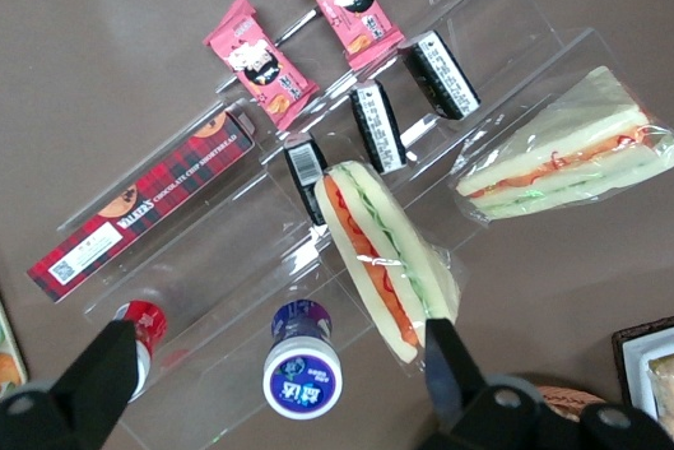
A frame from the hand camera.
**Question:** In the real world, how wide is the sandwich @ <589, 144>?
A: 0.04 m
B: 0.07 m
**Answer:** B: 0.07 m

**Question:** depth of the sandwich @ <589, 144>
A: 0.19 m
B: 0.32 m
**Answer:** B: 0.32 m

